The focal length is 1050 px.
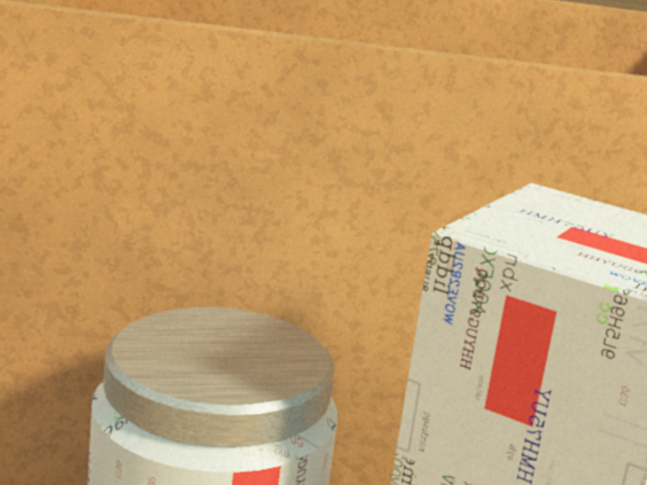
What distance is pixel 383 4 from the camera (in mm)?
623

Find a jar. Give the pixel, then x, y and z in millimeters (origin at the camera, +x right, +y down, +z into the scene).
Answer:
(212,416), at (-33, 52, 320)

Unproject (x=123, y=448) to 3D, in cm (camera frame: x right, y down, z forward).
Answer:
(-6.2, 6.4, 33.1)

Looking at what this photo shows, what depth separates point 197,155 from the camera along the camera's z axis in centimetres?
38.9

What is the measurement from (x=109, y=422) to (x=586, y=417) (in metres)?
0.15

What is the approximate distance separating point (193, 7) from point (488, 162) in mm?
278

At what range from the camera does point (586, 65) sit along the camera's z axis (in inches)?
25.46

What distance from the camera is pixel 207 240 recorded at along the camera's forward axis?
15.80 inches

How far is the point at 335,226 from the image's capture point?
0.40 metres

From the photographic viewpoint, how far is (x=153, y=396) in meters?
0.32

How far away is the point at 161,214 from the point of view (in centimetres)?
39.6

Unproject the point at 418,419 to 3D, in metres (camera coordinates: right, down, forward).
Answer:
(0.027, 0.050, 0.298)

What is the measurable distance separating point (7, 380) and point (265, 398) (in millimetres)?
135

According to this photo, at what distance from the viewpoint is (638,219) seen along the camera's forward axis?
31.5 centimetres
